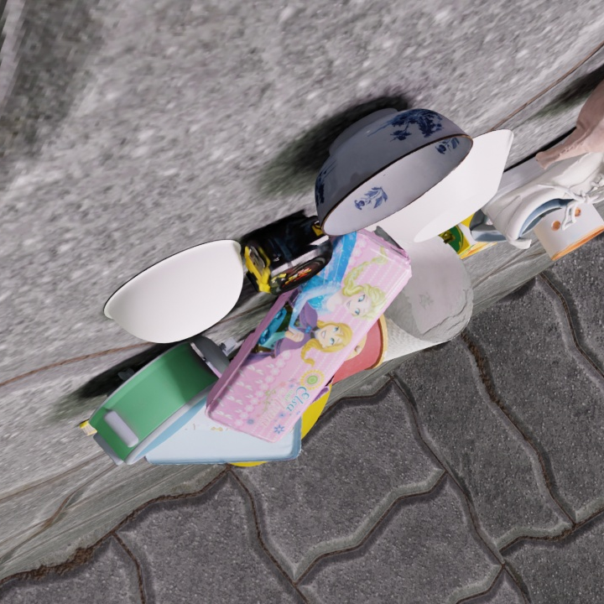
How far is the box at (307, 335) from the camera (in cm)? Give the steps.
Endpoints: (383, 238), (235, 430)
True size ≈ 22.6 cm
Size in pixels = √((383 - 235)² + (430 - 238)²) = 242 px
Focal length ≈ 770 px
Distance from the camera = focal length · true size / size in pixels = 770 · 22.6 / 242 = 71.9 cm
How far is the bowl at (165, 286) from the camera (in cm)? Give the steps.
Endpoints: (106, 317), (240, 244)
True size ≈ 11.3 cm
Size in pixels = √((240 - 106)² + (317 - 244)²) = 153 px
Distance from the camera = focal length · true size / size in pixels = 770 · 11.3 / 153 = 56.9 cm
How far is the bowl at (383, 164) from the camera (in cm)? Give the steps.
Endpoints: (320, 225), (455, 124)
True size ≈ 11.1 cm
Size in pixels = √((455 - 320)² + (225 - 124)²) = 169 px
Distance from the camera = focal length · true size / size in pixels = 770 · 11.1 / 169 = 50.6 cm
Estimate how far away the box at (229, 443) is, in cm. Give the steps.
Endpoints: (140, 457), (329, 387)
True size ≈ 24.5 cm
Size in pixels = √((329 - 140)² + (457 - 387)²) = 202 px
Distance from the camera = focal length · true size / size in pixels = 770 · 24.5 / 202 = 93.4 cm
